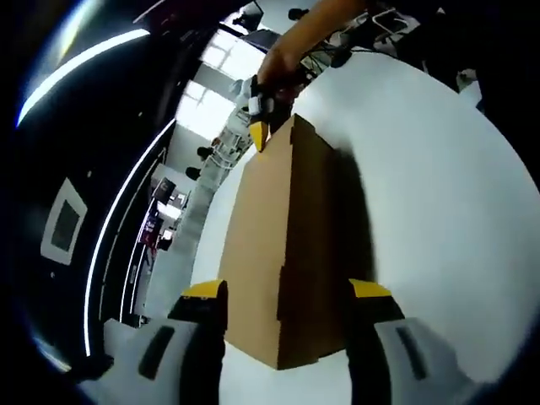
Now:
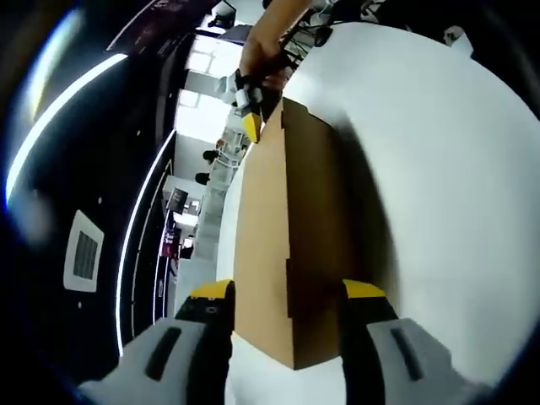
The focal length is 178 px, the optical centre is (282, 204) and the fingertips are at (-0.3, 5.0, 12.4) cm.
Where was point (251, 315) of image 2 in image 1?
[239, 316]
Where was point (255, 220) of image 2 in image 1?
[249, 227]
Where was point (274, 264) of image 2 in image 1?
[268, 268]
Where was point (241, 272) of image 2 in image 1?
[230, 273]
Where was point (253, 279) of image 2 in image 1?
[244, 280]
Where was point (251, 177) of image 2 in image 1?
[249, 184]
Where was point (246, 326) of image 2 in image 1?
[233, 326]
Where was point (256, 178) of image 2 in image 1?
[256, 186]
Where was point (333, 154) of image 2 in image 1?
[331, 175]
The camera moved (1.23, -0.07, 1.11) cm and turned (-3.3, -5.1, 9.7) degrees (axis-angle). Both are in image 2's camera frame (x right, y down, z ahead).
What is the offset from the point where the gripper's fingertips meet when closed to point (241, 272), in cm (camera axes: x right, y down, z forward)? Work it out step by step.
Match in image 1: (230, 273)
Lens distortion: too large to triangulate
Depth ~ 19.8 cm
Right of the camera ~ -4.9 cm
Down from the camera ~ 8.2 cm
Offset = (right, down, depth) - fingertips = (-4.9, 8.2, 19.8) - (-0.3, 5.0, 12.4) = (-4.6, 3.2, 7.4) cm
Is that point where the fingertips would close? no
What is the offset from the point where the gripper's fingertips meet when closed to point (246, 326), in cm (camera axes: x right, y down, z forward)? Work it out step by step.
Match in image 1: (233, 326)
Lens distortion: too large to triangulate
Depth ~ 15.8 cm
Right of the camera ~ -3.9 cm
Down from the camera ~ 13.5 cm
Offset = (right, down, depth) - fingertips = (-3.9, 13.5, 15.8) - (-0.3, 5.0, 12.4) = (-3.6, 8.5, 3.4) cm
Is that point where the fingertips would close? no
